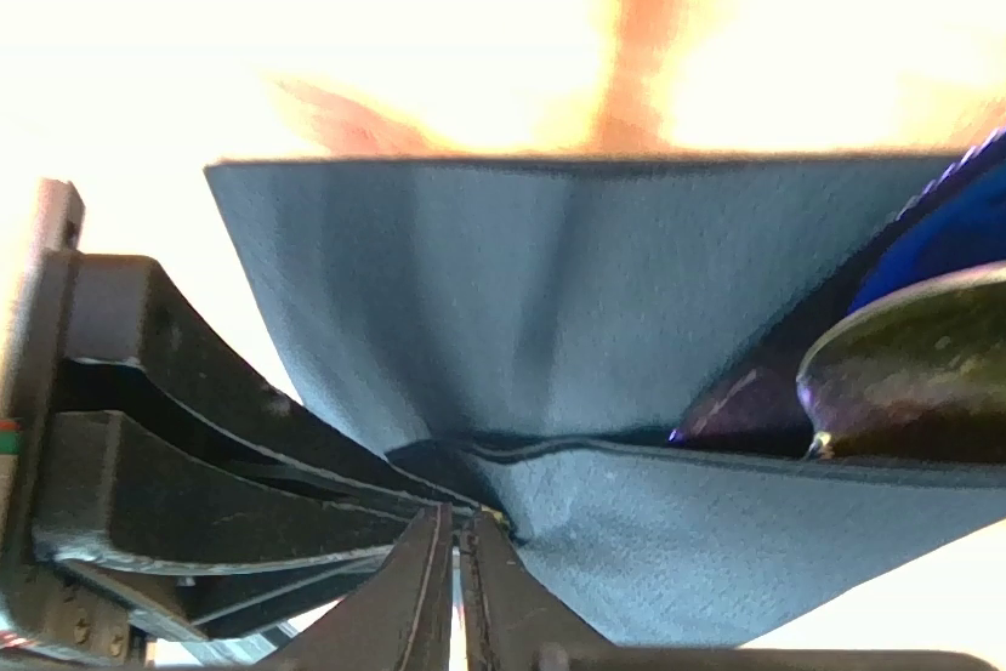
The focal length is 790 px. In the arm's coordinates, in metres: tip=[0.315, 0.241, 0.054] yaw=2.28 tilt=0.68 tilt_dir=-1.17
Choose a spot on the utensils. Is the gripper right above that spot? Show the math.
Utensils: pixel (977, 375)
Going straight down, the gripper lands at: (562, 420)
Error right in the image ≈ 0.067 m
Error up in the image ≈ 0.048 m
Image right, in the arm's axes = (cos(yaw), sin(yaw)) = (cos(2.28), sin(2.28)) = (-0.651, 0.759)
Image up, in the arm's axes = (-sin(yaw), cos(yaw)) = (-0.759, -0.651)
Move = error right · image right + error up · image up = 0.067 · (-0.651, 0.759) + 0.048 · (-0.759, -0.651) = (-0.080, 0.020) m
Goal = tip + move = (0.315, 0.241) + (-0.080, 0.020) = (0.235, 0.261) m
Distance to move = √((-0.080)² + 0.020²) = 0.082 m
Lined up (within 0.02 m)? 0.082 ≥ 0.02, so no
